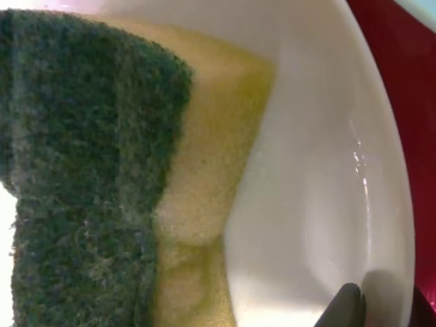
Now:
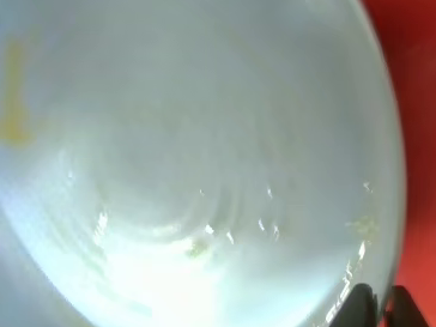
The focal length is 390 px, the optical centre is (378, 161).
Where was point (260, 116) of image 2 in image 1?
out of view
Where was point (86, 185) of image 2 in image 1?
out of view
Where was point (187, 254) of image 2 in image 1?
out of view
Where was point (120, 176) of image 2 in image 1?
out of view
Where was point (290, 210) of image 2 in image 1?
out of view
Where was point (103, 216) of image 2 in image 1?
out of view
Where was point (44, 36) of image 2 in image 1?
out of view
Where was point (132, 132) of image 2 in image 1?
out of view
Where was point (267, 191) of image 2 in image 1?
out of view
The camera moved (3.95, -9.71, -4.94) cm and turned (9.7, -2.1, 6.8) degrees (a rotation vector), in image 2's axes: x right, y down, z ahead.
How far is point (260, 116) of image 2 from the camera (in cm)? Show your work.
In image 1: out of view, so can't triangulate
Estimated depth ≈ 12.7 cm
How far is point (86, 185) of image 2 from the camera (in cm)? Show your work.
In image 1: out of view, so can't triangulate
Estimated depth ≈ 13.9 cm
